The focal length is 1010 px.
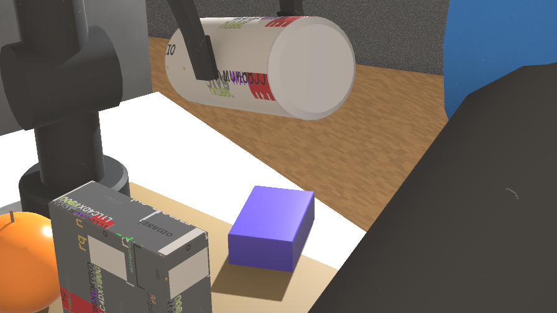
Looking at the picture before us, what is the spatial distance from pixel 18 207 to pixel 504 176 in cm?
74.7

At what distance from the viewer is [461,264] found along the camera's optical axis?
0.24 metres

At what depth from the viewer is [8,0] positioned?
104.6 cm

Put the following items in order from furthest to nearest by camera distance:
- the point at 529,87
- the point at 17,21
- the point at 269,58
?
1. the point at 17,21
2. the point at 269,58
3. the point at 529,87

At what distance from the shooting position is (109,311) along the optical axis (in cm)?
58.6

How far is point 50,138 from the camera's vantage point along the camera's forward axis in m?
0.86

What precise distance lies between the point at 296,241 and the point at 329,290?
1.866 ft

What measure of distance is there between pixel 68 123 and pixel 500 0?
642mm

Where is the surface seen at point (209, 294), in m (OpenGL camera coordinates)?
(-0.039, -0.078, -0.572)

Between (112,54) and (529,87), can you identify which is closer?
(529,87)

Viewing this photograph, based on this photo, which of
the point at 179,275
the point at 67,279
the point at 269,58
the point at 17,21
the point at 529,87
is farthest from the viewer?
the point at 17,21

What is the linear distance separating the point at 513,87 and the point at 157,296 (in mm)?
333

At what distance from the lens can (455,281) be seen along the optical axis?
23.8cm

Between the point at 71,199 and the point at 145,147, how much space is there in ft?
1.46

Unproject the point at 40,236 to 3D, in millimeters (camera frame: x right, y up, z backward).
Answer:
(-177, -60, -753)

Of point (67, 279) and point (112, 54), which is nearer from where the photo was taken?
point (67, 279)

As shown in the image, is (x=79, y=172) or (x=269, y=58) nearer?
(x=269, y=58)

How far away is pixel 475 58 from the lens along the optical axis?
260mm

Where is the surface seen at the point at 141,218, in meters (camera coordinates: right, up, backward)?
(-0.077, -0.035, -0.566)

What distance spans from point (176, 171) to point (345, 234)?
0.20 m

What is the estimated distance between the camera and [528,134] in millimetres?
244

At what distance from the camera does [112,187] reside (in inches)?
34.85

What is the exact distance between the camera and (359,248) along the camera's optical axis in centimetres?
26.4
